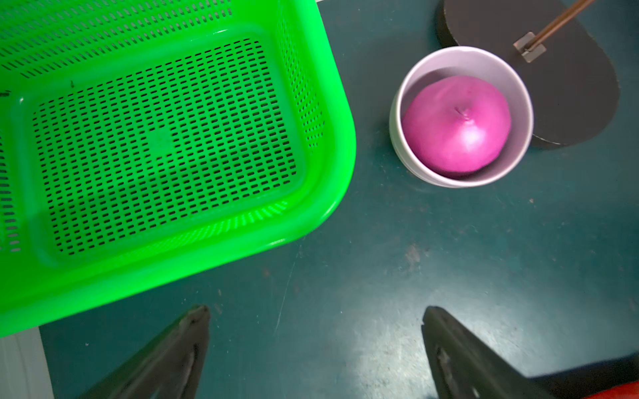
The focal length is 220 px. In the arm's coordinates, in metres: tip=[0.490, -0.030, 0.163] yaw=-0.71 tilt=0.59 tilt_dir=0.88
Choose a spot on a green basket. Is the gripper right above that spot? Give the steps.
Green basket: pixel (178, 130)
Where the gripper would land: (317, 260)
Gap right in the image ~ -0.158 m
Gap up in the image ~ 0.136 m
Image right, in the arm's axes = (cos(yaw), sin(yaw)) = (cos(-0.71), sin(-0.71)) = (0.758, -0.652)
Image up, in the arm's axes = (-sin(yaw), cos(yaw)) = (0.652, 0.758)
Move = gap right * image right + gap up * image up = -0.158 * (0.758, -0.652) + 0.136 * (0.652, 0.758) = (-0.031, 0.206) m
New position = tip + move = (0.490, -0.030) + (-0.031, 0.206) = (0.459, 0.176) m
Distance to move = sqrt((-0.031)**2 + 0.206**2) = 0.208 m
Lined up (within 0.02 m)? 0.208 >= 0.02, so no
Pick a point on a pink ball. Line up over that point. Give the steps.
Pink ball: pixel (456, 122)
Where the gripper would land: (317, 260)
Gap right in the image ~ 0.111 m
Gap up in the image ~ 0.112 m
Image right, in the arm's axes = (cos(yaw), sin(yaw)) = (cos(-0.71), sin(-0.71)) = (0.758, -0.652)
Image up, in the arm's axes = (-sin(yaw), cos(yaw)) = (0.652, 0.758)
Move = gap right * image right + gap up * image up = 0.111 * (0.758, -0.652) + 0.112 * (0.652, 0.758) = (0.157, 0.013) m
New position = tip + move = (0.490, -0.030) + (0.157, 0.013) = (0.647, -0.017) m
Distance to move = sqrt(0.157**2 + 0.013**2) = 0.158 m
Lined up already (within 0.02 m)? 0.158 >= 0.02, so no
